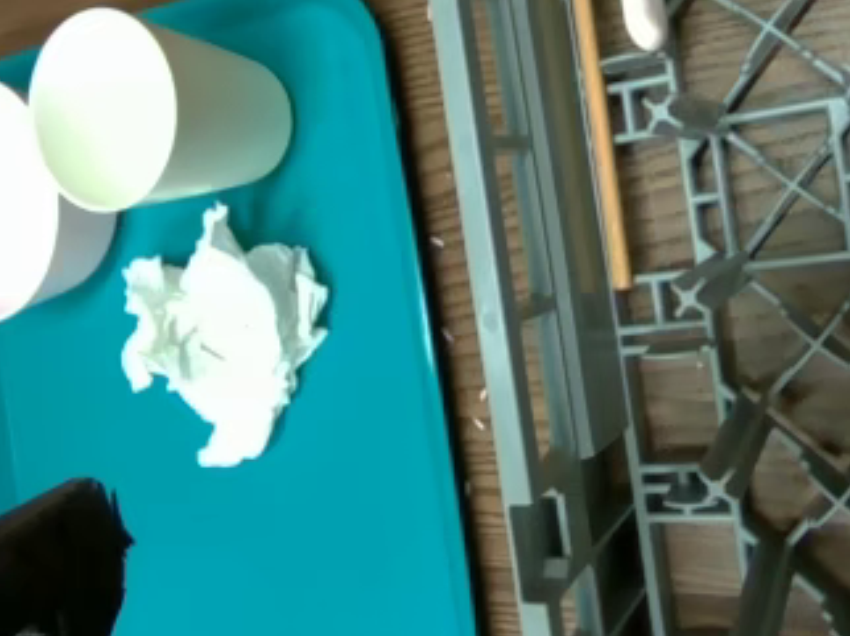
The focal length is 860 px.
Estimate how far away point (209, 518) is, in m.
0.423
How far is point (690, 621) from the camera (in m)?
0.330
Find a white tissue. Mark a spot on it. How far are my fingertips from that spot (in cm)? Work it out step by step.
Where the fingertips would meet: at (518, 530), depth ≈ 9.5 cm
White tissue: at (225, 339), depth ≈ 38.0 cm
Ahead = object depth - fingertip depth = 38.0 - 9.5 = 28.5 cm
Right of the fingertips ≈ -13.1 cm
Down from the fingertips ≈ 2.0 cm
Straight-line distance = √(ahead² + right² + down²) = √(28.5² + (-13.1)² + 2.0²) = 31.4 cm
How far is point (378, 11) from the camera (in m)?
0.374
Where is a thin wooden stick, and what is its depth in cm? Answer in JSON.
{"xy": [595, 91], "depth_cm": 31.2}
